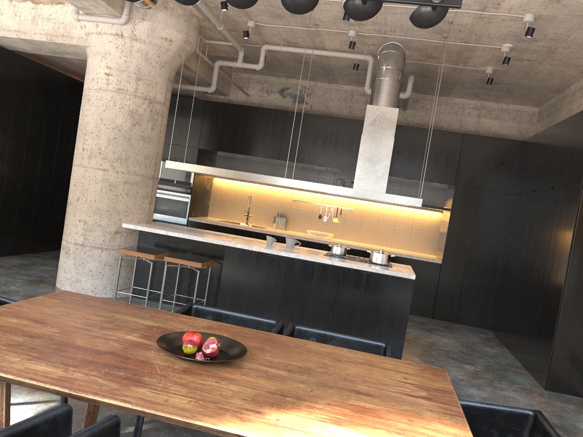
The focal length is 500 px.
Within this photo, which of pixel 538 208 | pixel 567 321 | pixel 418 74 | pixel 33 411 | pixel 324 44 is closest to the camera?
pixel 33 411

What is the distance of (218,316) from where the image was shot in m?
3.48

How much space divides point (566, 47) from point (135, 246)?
5.60 m

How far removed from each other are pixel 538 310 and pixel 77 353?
5308 mm

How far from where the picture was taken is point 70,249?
245 inches

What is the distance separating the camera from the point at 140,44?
6032 millimetres

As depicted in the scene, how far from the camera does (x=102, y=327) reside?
8.58 ft

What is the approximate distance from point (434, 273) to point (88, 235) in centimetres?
521

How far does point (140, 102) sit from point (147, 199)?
3.98 feet

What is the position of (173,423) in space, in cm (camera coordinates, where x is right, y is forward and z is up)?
(-41, 177, -72)

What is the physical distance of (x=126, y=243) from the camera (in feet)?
20.7

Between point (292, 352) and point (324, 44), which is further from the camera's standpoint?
point (324, 44)

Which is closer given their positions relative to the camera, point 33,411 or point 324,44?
point 33,411

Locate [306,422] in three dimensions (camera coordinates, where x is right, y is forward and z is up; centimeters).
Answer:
(6, 188, -76)

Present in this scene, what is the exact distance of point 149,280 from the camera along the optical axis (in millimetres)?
5698

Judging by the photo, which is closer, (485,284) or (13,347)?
(13,347)

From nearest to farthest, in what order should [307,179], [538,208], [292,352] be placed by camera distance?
[292,352], [538,208], [307,179]

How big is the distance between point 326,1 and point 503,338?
5089 mm

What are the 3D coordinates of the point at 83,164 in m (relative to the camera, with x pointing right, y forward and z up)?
(-2.54, 6.17, 0.66)

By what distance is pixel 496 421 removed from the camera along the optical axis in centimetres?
249

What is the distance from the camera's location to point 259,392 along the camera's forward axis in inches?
82.0

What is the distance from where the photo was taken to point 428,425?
79.6 inches

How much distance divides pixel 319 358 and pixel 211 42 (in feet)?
18.7
